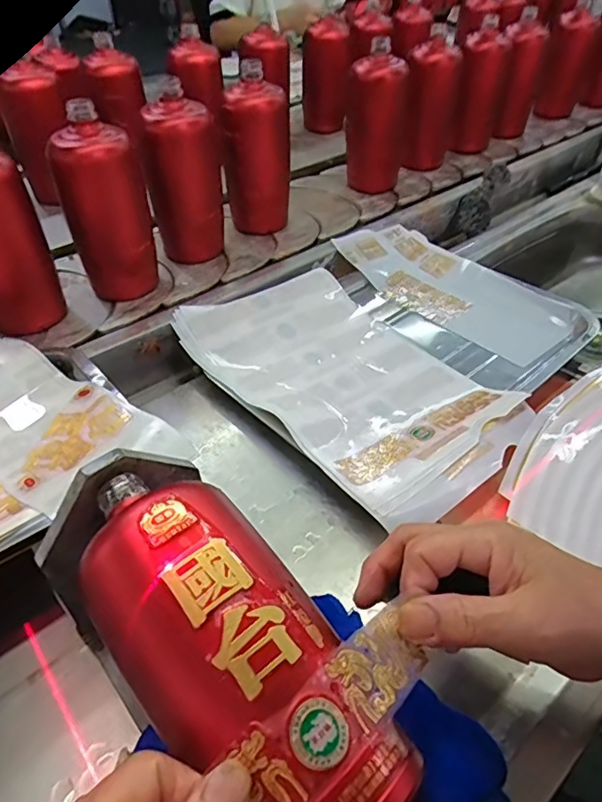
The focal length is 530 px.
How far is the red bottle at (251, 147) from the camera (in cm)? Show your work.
Opposite edges: (255, 59), (257, 235)
Physical span ≈ 22.4 cm
Span in the image = √((257 - 255)² + (235 - 59)²) = 176 px
Depth = focal length × physical span / span in the image = 530 × 22.4 / 176 = 67.5 cm
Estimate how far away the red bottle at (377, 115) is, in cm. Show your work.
Opposite edges: (382, 37), (367, 194)
Physical span ≈ 23.8 cm
Span in the image = √((382 - 367)² + (194 - 37)²) = 158 px
Depth = focal length × physical span / span in the image = 530 × 23.8 / 158 = 79.8 cm
